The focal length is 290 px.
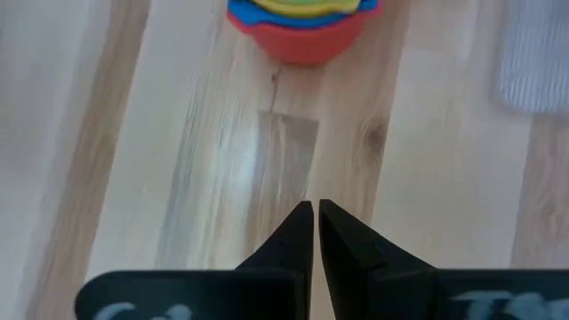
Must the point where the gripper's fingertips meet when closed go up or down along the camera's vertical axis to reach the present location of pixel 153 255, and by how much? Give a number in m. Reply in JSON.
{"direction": "down", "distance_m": 0.041}

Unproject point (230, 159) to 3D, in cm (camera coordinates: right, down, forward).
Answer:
(-3.7, -0.2, 18.9)

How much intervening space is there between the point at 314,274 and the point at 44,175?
0.19 m

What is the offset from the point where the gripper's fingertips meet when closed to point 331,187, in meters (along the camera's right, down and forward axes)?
(0.018, -0.004, 0.075)

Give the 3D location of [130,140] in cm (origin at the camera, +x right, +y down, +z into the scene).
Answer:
(-10.6, -1.5, 19.4)

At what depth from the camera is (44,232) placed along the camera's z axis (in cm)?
19.3

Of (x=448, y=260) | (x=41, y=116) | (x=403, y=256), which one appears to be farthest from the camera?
(x=41, y=116)

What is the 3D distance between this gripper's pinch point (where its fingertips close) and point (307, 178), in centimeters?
7.7

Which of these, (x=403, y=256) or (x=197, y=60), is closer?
(x=403, y=256)

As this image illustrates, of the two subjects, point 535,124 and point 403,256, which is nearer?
point 403,256

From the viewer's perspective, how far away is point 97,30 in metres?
0.20

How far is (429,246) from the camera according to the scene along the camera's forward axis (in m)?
0.18

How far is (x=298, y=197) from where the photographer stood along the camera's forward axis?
18.5 cm

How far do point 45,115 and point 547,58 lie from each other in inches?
13.28

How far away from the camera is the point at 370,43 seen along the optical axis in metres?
0.19

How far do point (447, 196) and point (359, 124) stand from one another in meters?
0.07

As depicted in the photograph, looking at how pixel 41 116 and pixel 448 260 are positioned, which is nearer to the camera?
pixel 448 260

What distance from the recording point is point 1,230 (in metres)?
0.19

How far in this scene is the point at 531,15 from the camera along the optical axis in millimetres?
185

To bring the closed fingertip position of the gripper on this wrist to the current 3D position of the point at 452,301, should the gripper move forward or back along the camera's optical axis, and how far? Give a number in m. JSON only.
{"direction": "back", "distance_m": 0.074}

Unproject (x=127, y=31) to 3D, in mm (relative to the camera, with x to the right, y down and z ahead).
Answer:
(-112, -92, 200)

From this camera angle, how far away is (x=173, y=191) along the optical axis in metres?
0.19

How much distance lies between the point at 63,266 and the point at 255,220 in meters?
0.13

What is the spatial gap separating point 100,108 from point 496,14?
10.76 inches

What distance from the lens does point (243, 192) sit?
0.614 feet

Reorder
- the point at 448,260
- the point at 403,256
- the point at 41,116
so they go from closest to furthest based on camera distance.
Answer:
the point at 403,256
the point at 448,260
the point at 41,116

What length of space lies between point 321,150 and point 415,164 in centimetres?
6.0
